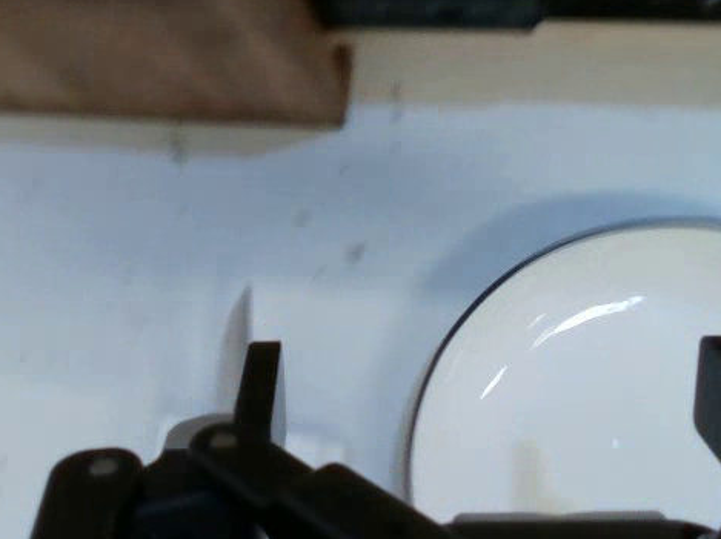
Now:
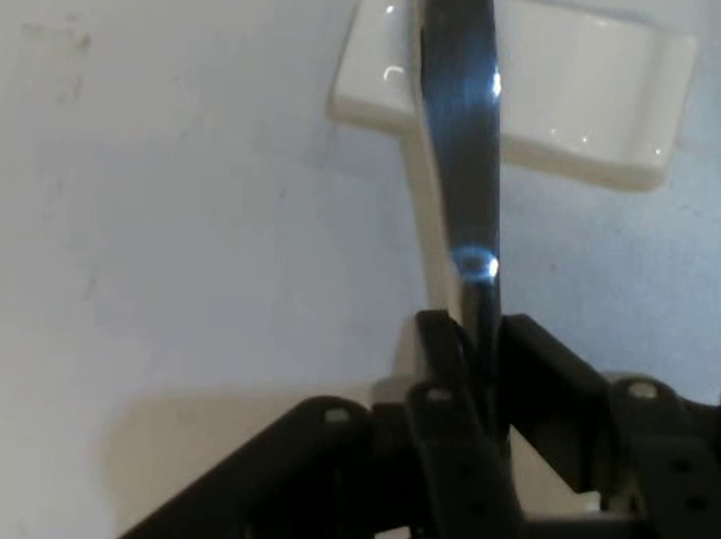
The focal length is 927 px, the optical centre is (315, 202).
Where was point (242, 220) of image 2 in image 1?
out of view
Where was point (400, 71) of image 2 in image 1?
hidden
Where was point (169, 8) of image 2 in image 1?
[49, 445]
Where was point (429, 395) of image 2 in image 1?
on the gripper
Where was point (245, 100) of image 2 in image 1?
hidden
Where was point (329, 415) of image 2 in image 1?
on the gripper
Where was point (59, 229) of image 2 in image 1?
out of view
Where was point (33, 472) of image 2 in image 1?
out of view
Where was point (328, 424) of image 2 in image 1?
on the gripper
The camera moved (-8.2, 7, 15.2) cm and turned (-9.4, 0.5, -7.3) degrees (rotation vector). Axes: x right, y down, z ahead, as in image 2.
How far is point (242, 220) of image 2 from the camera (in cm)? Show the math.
Same point in image 1: out of view, so can't triangulate
Depth by eye ~ 22.3 cm
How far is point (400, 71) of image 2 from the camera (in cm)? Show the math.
Same point in image 1: hidden, so can't triangulate
Depth by eye ~ 20.6 cm
